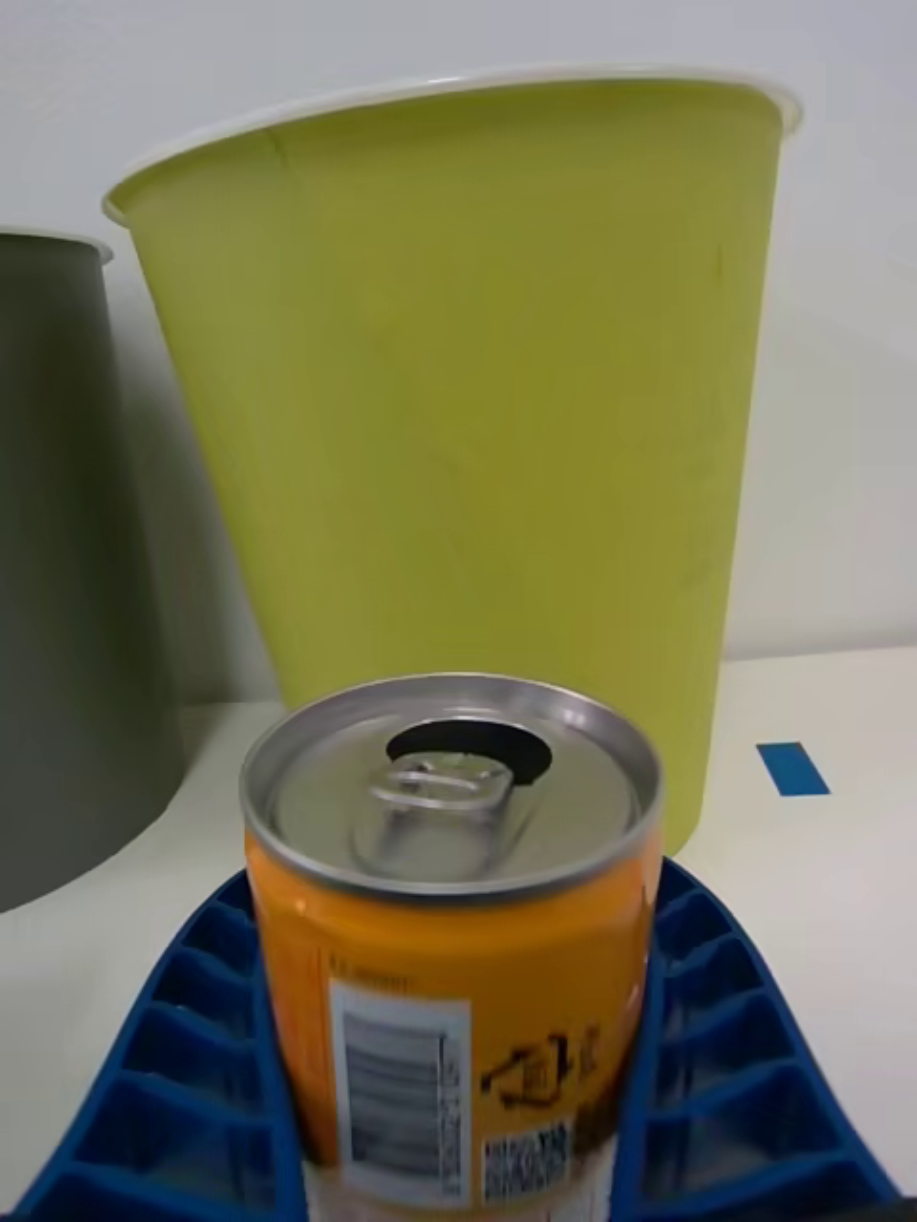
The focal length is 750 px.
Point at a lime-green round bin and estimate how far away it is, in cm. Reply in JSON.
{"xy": [514, 375], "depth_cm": 17.3}
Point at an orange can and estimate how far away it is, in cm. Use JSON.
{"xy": [457, 930], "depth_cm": 8.1}
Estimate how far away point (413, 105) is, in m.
0.145
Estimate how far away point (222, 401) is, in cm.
20.0
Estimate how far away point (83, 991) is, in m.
0.240
